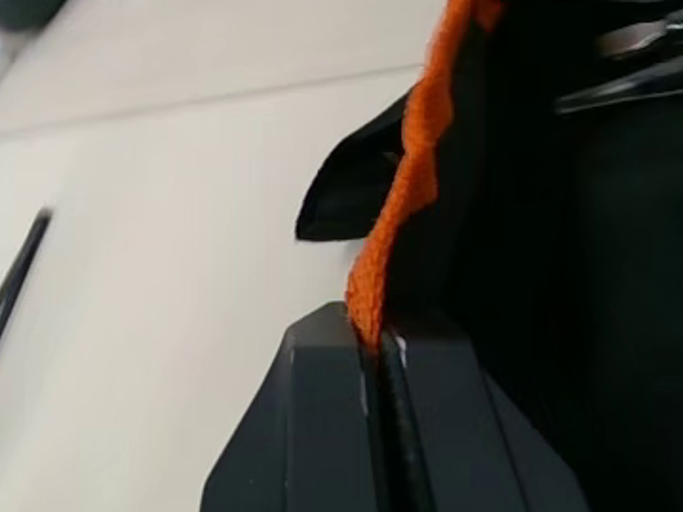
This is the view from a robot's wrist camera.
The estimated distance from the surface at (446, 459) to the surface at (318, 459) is 0.011 metres.
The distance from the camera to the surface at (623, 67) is 0.160 metres.
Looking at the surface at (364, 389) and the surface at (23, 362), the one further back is the surface at (23, 362).
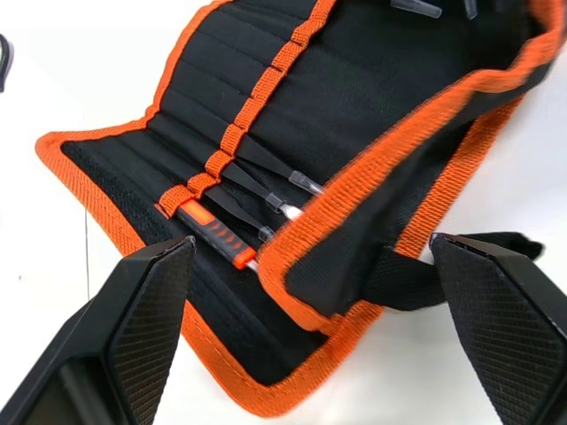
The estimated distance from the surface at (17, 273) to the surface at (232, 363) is 0.182 metres.
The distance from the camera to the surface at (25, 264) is 0.227 metres.
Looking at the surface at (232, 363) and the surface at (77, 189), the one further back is the surface at (77, 189).
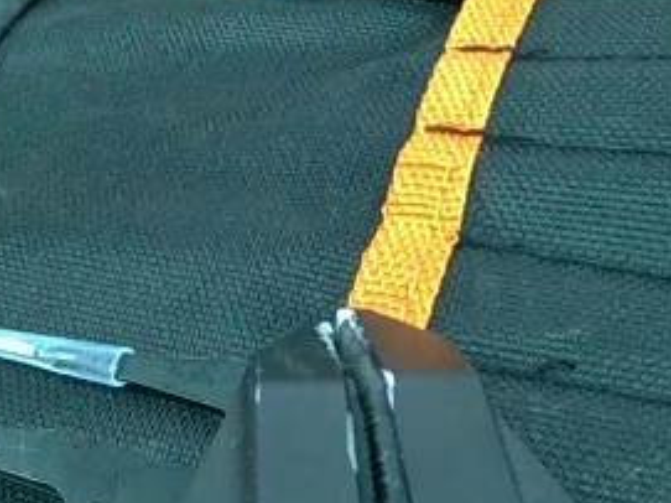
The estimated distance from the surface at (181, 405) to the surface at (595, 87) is 0.067 metres.
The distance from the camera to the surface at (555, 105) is 0.130 metres.
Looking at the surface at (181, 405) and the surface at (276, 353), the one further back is the surface at (181, 405).
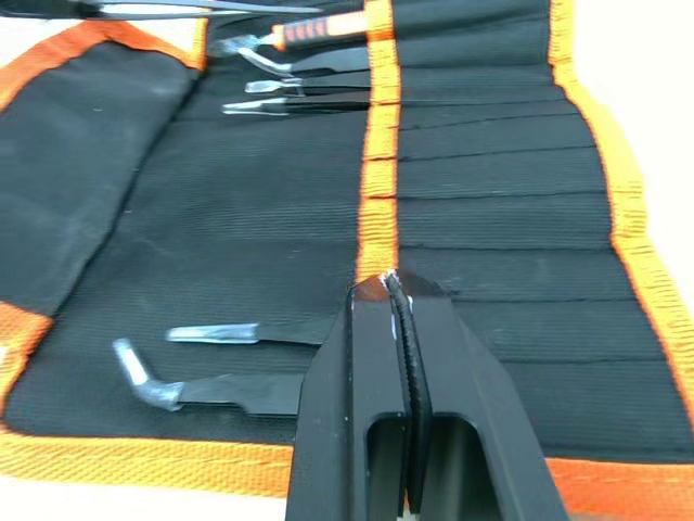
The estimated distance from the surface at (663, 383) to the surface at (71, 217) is 0.168 metres.
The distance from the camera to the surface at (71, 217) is 0.139 metres.
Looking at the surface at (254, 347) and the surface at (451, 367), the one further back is the surface at (254, 347).
